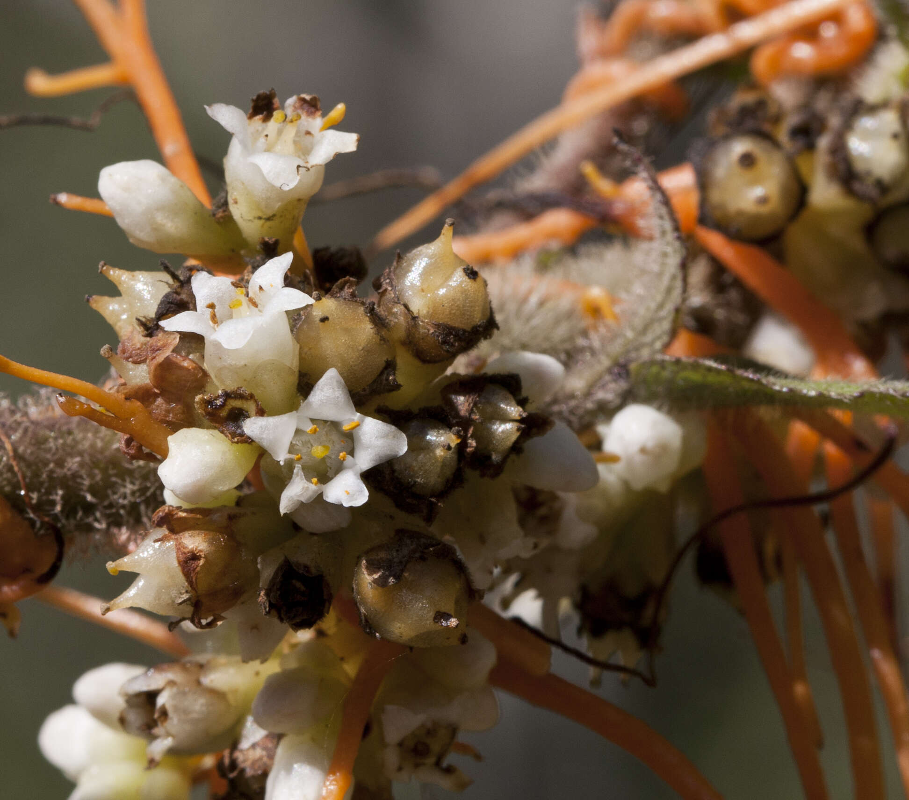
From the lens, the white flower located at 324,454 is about 3.1 centimetres away.
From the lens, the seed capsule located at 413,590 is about 3.2 centimetres away.
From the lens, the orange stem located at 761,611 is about 4.3 centimetres away.
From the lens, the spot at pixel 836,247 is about 4.6 centimetres away.
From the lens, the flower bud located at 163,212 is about 3.5 centimetres away.
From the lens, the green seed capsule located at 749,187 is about 4.4 centimetres away.
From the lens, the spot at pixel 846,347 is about 4.7 centimetres away.
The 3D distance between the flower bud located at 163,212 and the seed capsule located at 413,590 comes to 1.1 centimetres.
